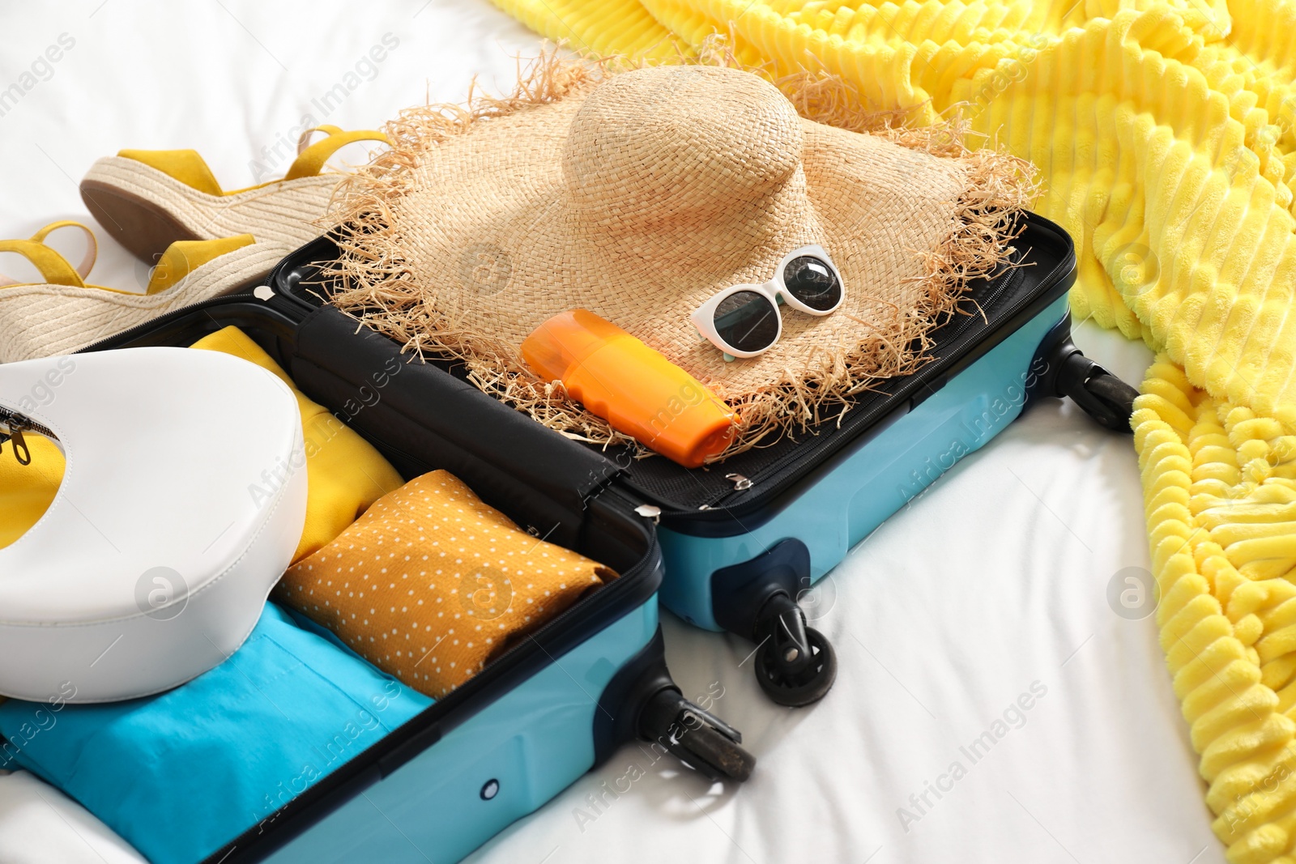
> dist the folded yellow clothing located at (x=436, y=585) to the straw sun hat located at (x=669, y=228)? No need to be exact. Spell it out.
twenty-nine centimetres
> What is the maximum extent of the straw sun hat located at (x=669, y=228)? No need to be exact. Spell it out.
forty-four centimetres
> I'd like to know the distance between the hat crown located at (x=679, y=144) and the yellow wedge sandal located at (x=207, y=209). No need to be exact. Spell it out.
forty-one centimetres
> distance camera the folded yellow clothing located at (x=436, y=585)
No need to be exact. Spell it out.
eighty-five centimetres
